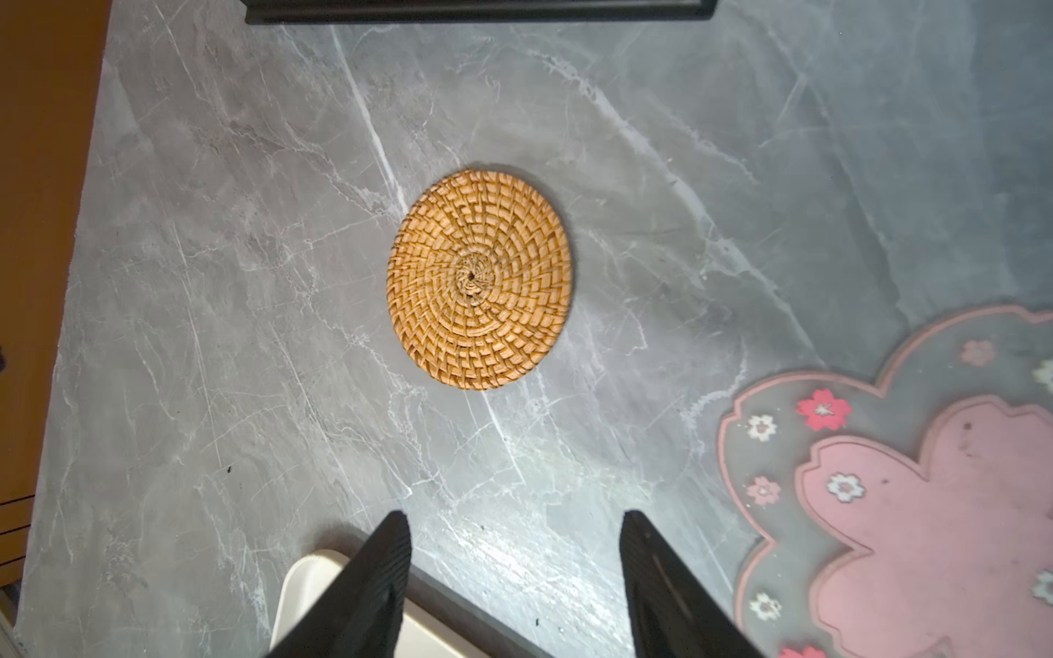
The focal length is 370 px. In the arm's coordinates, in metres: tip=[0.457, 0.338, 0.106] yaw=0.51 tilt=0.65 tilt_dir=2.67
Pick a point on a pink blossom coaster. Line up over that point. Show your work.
Pink blossom coaster: at (890, 483)
Spot straight below the gripper: (581, 442)
Error right in the image ≈ 0.111 m
Error up in the image ≈ -0.004 m
Image right, in the arm's axes = (cos(yaw), sin(yaw)) = (cos(0.51), sin(0.51)) = (0.873, 0.488)
Image up, in the arm's axes = (-sin(yaw), cos(yaw)) = (-0.488, 0.873)
Move = error right × image right + error up × image up = 0.111 × (0.873, 0.488) + (-0.004) × (-0.488, 0.873) = (0.099, 0.051) m
New position = tip + move = (0.457, 0.338) + (0.099, 0.051) = (0.556, 0.389) m
Length of the move = √(0.099² + 0.051²) = 0.111 m
Lined up before the move (within 0.02 m)? 0.111 ≥ 0.02, so no
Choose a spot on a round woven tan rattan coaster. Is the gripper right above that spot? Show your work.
Round woven tan rattan coaster: at (480, 252)
Spot straight below the gripper: (581, 442)
Error right in the image ≈ -0.050 m
Error up in the image ≈ 0.089 m
Image right, in the arm's axes = (cos(yaw), sin(yaw)) = (cos(0.51), sin(0.51)) = (0.873, 0.488)
Image up, in the arm's axes = (-sin(yaw), cos(yaw)) = (-0.488, 0.873)
Move = error right × image right + error up × image up = -0.050 × (0.873, 0.488) + 0.089 × (-0.488, 0.873) = (-0.087, 0.053) m
New position = tip + move = (0.457, 0.338) + (-0.087, 0.053) = (0.370, 0.391) m
Length of the move = √((-0.087)² + 0.053²) = 0.102 m
Lined up (within 0.02 m)? 0.102 ≥ 0.02, so no
